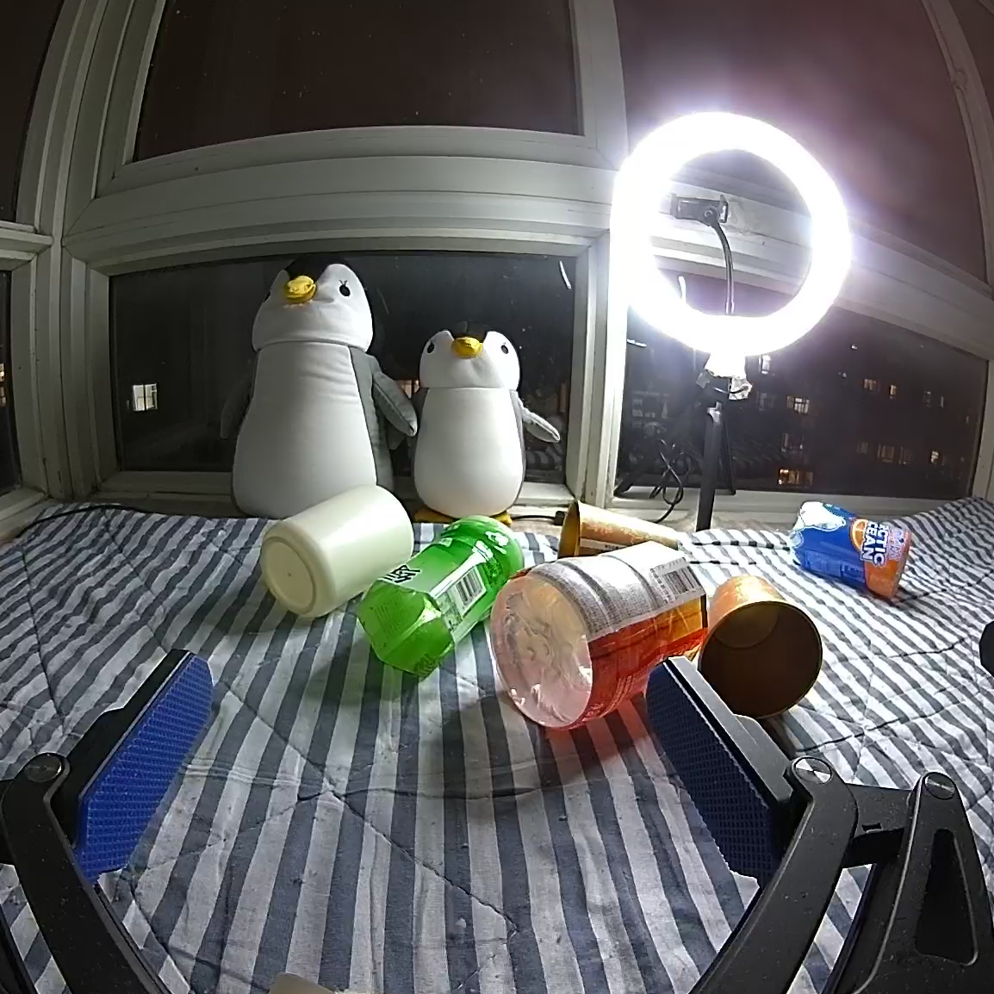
<question>Which way, right or left, should the cream cup at pixel (333, 547) be shifted to be centred horizontally in the image? Answer in JSON.</question>
<answer>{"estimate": "right"}</answer>
<question>In the wrist camera image, does the gold paper cup at pixel (760, 644) need to be moved right or left to be at the cream cup at pixel (333, 547)? Answer in JSON.</question>
<answer>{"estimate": "left"}</answer>
<question>left or right: which way does the gold paper cup at pixel (760, 644) go to reach the green cup at pixel (441, 597)? Answer in JSON.</question>
<answer>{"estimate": "left"}</answer>
<question>Hey, can you tell me if the green cup at pixel (441, 597) is wider than 10 cm? Answer in JSON.</question>
<answer>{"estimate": false}</answer>
